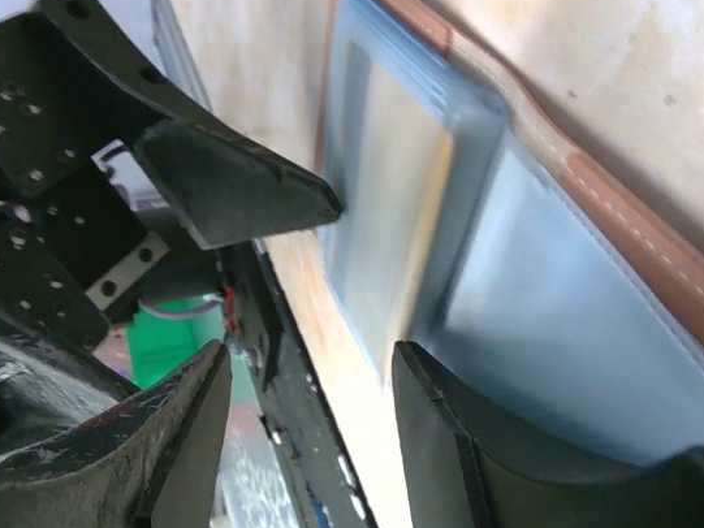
**Is point <605, 187> nearer than 0.047 m to the camera or not? Answer yes or no.**
no

**camera to point <569, 213> distance pls
(in meters) Just the number.**
0.094

**What's the 3D distance point <569, 213> to point <605, 187> in meters? Just the number.**
0.007

